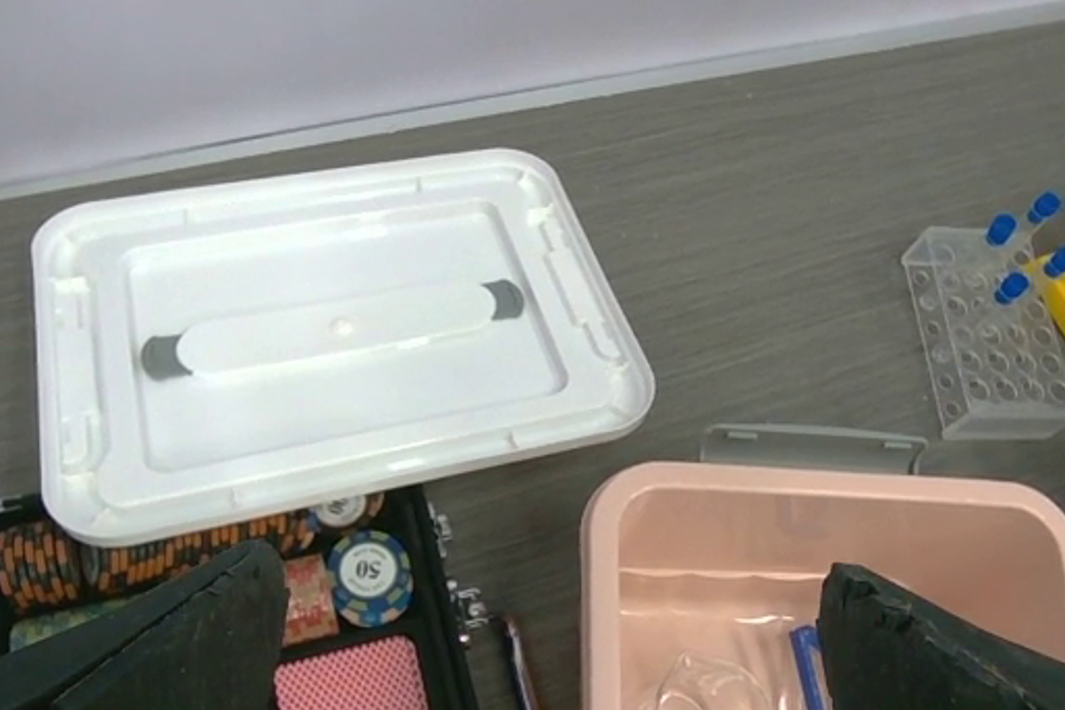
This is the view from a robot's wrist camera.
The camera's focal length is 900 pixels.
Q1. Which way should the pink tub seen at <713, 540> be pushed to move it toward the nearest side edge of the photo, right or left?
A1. Right.

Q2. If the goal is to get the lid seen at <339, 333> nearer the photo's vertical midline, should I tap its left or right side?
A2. Left.

